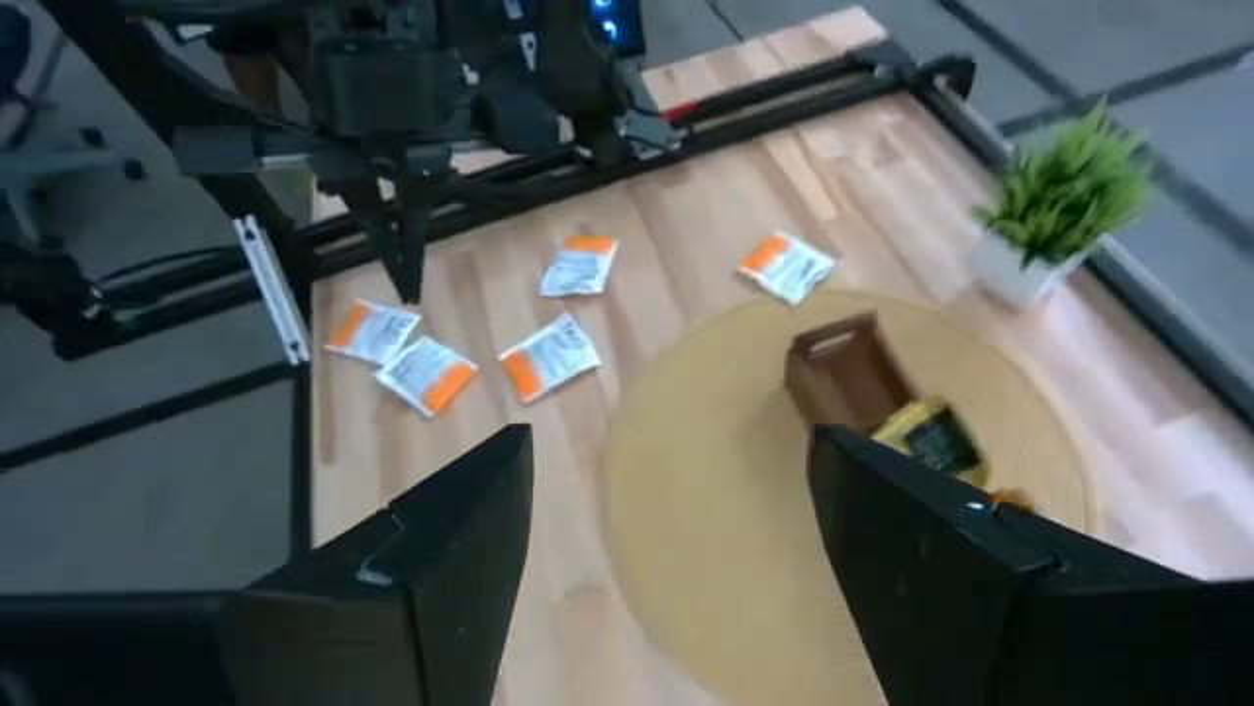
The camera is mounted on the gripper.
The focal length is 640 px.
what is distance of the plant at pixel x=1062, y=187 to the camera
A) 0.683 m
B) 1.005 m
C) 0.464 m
C
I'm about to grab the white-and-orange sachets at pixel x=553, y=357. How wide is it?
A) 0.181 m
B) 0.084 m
B
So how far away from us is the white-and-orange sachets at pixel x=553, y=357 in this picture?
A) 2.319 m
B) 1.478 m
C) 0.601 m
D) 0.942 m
C
